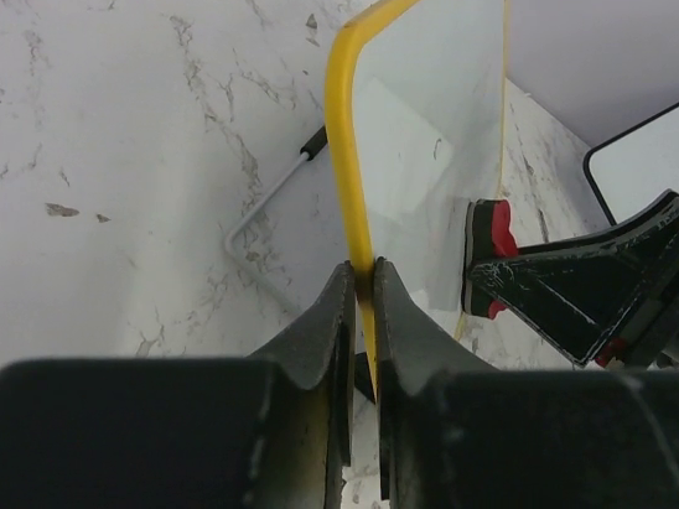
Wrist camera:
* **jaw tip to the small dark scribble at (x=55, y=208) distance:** 144 mm
